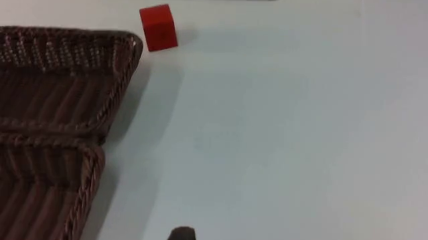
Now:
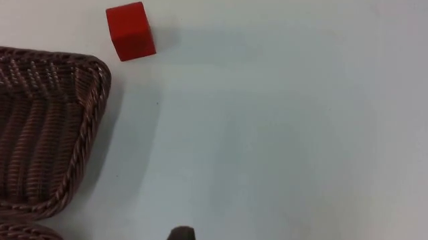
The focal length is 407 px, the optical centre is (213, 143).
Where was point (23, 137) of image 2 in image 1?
[65, 99]
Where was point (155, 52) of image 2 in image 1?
[177, 45]
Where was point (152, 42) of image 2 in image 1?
[175, 35]
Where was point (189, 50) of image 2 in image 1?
[206, 43]
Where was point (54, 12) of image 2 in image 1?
[95, 24]
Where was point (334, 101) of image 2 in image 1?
[330, 71]
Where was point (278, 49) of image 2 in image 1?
[280, 40]
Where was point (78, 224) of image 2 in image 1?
[109, 161]
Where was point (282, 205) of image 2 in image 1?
[289, 142]
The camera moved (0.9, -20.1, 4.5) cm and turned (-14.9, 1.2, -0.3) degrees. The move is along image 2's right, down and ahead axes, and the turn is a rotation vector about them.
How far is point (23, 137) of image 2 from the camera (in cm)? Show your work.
Match in image 1: (65, 99)
Lens distortion: small
With the camera's turn undone = (65, 99) rotated by (14.9, -1.2, 0.3) degrees = (46, -16)
Parallax in y = -16 − 137 = -153 px
Pixels from centre = -16 − 143 = -159 px
Depth = (focal length × move down − pixels from centre × move ahead) ÷ parallax = (407 × (-20.1) − (-159) × 4.5) ÷ (-153) = (-8180.7 − (-715.5)) ÷ (-153) = -7465.2 ÷ (-153) = 48.8 cm
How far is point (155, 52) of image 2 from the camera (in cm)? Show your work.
Match in image 1: (177, 45)
Lens distortion: small
With the camera's turn undone = (177, 45) rotated by (14.9, -1.2, 0.3) degrees = (165, -78)
Parallax in y = -78 − 52 = -130 px
Pixels from centre = -78 − 143 = -221 px
Depth = (focal length × move down − pixels from centre × move ahead) ÷ parallax = (407 × (-20.1) − (-221) × 4.5) ÷ (-130) = (-8180.7 − (-994.5)) ÷ (-130) = -7186.2 ÷ (-130) = 55.3 cm
